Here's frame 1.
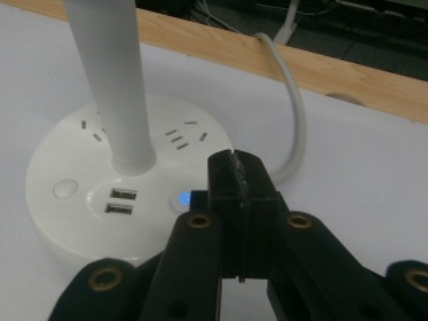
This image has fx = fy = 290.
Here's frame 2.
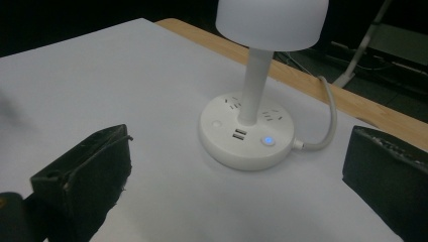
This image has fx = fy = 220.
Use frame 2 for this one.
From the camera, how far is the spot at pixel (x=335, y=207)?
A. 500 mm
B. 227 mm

B.

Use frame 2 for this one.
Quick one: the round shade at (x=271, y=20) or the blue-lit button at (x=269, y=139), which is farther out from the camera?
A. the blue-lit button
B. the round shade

A.

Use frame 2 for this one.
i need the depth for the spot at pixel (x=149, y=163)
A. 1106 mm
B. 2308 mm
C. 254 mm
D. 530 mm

C.

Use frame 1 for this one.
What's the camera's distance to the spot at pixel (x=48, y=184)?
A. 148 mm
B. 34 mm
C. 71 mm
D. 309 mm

A.

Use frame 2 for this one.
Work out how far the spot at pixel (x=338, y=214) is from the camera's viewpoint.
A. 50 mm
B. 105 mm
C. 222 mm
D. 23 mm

C.

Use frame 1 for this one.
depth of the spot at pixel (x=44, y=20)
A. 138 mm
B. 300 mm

B.

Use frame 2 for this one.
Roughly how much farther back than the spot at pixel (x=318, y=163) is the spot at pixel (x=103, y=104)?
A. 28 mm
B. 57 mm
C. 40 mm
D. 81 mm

B.

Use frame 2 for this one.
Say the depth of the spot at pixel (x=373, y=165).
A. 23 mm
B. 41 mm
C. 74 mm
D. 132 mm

C.

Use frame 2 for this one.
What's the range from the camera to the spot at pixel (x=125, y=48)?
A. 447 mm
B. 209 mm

A.

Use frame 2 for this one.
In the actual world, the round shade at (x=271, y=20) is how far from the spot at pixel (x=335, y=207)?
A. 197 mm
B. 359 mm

A.

